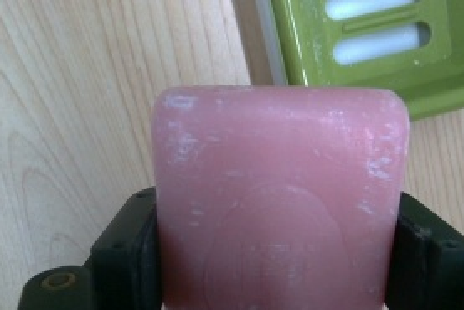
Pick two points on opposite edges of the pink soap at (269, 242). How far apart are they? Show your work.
True span ≈ 4.3 cm
Edges: (161, 242), (391, 242)
Span in pixels = 391 − 161 = 230 px
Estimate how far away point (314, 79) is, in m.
0.120
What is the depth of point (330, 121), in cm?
6.0
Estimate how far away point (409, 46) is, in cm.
14.6
